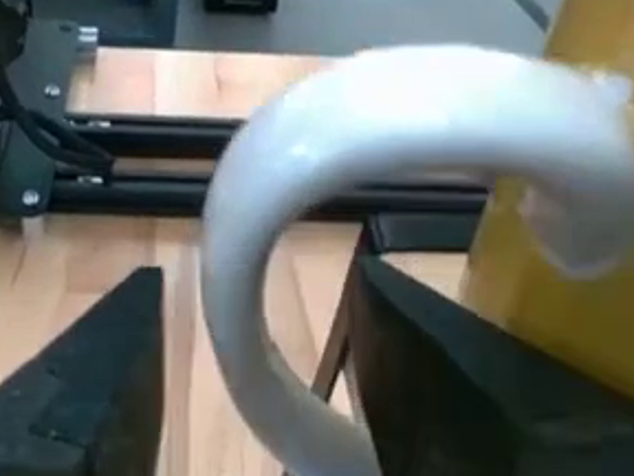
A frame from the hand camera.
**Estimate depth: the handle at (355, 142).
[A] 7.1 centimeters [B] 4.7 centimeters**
A

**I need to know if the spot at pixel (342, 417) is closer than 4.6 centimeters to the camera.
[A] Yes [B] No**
B

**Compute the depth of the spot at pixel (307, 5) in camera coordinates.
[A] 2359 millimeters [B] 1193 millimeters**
A

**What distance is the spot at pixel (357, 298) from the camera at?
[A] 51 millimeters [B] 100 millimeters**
B

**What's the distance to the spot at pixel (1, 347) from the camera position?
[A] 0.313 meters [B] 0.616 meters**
A

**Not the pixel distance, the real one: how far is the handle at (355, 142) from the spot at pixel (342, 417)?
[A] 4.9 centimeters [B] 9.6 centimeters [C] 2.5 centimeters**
A

